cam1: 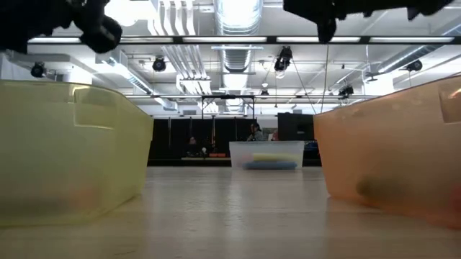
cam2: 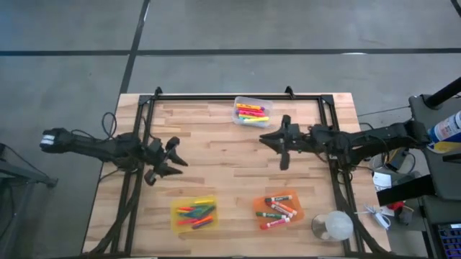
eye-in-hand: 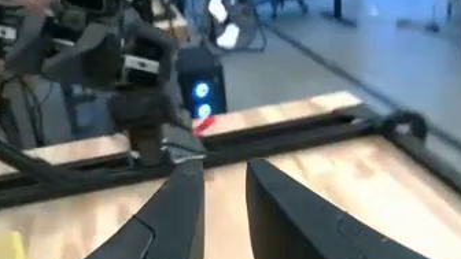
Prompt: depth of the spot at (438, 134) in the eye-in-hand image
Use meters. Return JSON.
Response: {"value_m": 2.46}

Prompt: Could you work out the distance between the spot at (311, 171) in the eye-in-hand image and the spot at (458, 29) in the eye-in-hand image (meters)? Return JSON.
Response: {"value_m": 3.95}

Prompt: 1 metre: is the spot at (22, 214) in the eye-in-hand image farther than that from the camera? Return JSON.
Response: {"value": false}

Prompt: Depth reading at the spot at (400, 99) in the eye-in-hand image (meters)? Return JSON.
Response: {"value_m": 2.92}

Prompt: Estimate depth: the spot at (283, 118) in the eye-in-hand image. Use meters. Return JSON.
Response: {"value_m": 0.82}

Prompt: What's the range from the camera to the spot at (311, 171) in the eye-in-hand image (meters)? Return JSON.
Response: {"value_m": 0.66}

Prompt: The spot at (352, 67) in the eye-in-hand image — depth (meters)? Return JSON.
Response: {"value_m": 3.53}

